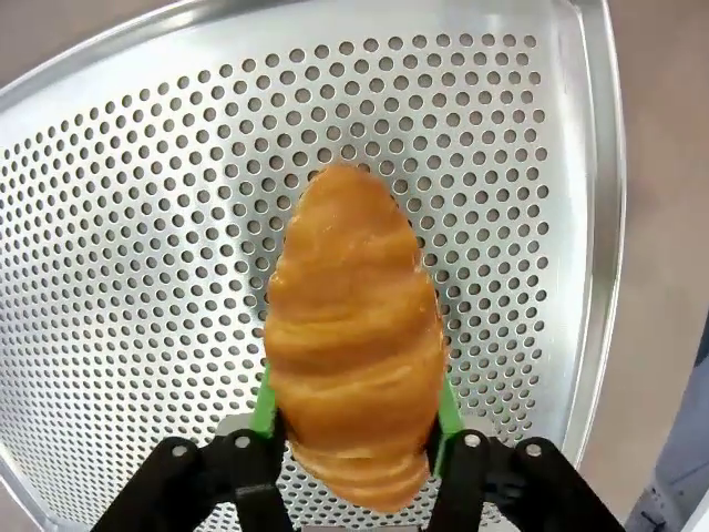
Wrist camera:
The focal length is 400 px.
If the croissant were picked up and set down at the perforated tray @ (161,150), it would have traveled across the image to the left.
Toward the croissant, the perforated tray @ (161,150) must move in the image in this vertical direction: down.
